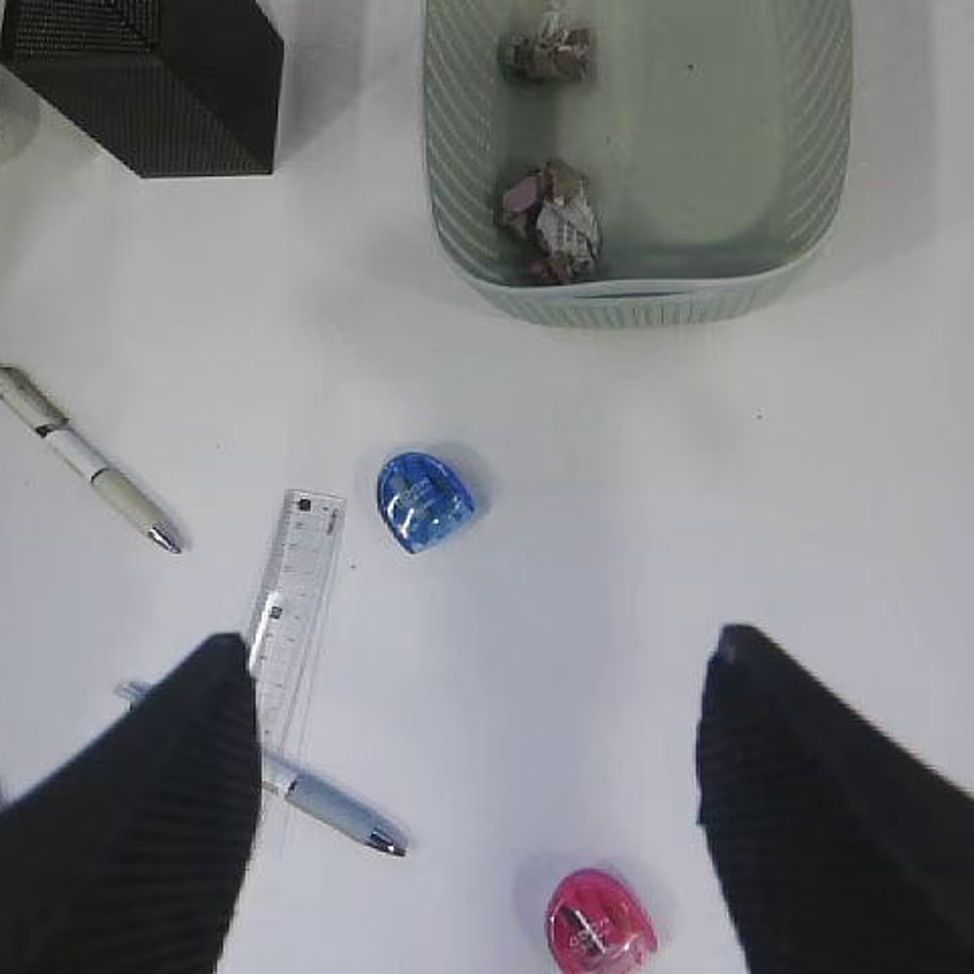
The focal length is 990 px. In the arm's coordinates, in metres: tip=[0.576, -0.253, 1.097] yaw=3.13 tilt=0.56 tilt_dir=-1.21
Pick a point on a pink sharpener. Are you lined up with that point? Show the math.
Pink sharpener: at (595, 922)
Going straight down, the gripper lands at: (618, 568)
Gap right in the image ≈ -0.010 m
Gap up in the image ≈ -0.133 m
Image right, in the arm's axes = (cos(yaw), sin(yaw)) = (cos(3.13), sin(3.13)) = (-1.000, 0.012)
Image up, in the arm's axes = (-sin(yaw), cos(yaw)) = (-0.012, -1.000)
Move = gap right * image right + gap up * image up = -0.010 * (-1.000, 0.012) + (-0.133) * (-0.012, -1.000) = (0.012, 0.133) m
Goal = tip + move = (0.576, -0.253) + (0.012, 0.133) = (0.588, -0.120) m
Distance to move = sqrt(0.012^2 + 0.133^2) = 0.134 m
Lined up (within 0.02 m)? 0.134 >= 0.02, so no
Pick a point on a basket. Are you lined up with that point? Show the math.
Basket: at (705, 130)
Going straight down, the gripper lands at: (618, 568)
Gap right in the image ≈ 0.041 m
Gap up in the image ≈ 0.193 m
Image right, in the arm's axes = (cos(yaw), sin(yaw)) = (cos(3.13), sin(3.13)) = (-1.000, 0.012)
Image up, in the arm's axes = (-sin(yaw), cos(yaw)) = (-0.012, -1.000)
Move = gap right * image right + gap up * image up = 0.041 * (-1.000, 0.012) + 0.193 * (-0.012, -1.000) = (-0.043, -0.193) m
Goal = tip + move = (0.576, -0.253) + (-0.043, -0.193) = (0.533, -0.446) m
Distance to move = sqrt((-0.043)^2 + (-0.193)^2) = 0.198 m
Lined up (within 0.02 m)? 0.198 >= 0.02, so no
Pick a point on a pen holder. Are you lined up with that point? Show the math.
Pen holder: at (173, 82)
Going straight down, the gripper lands at: (618, 568)
Gap right in the image ≈ -0.170 m
Gap up in the image ≈ 0.198 m
Image right, in the arm's axes = (cos(yaw), sin(yaw)) = (cos(3.13), sin(3.13)) = (-1.000, 0.012)
Image up, in the arm's axes = (-sin(yaw), cos(yaw)) = (-0.012, -1.000)
Move = gap right * image right + gap up * image up = -0.170 * (-1.000, 0.012) + 0.198 * (-0.012, -1.000) = (0.168, -0.200) m
Goal = tip + move = (0.576, -0.253) + (0.168, -0.200) = (0.744, -0.453) m
Distance to move = sqrt(0.168^2 + (-0.200)^2) = 0.261 m
Lined up (within 0.02 m)? 0.261 >= 0.02, so no
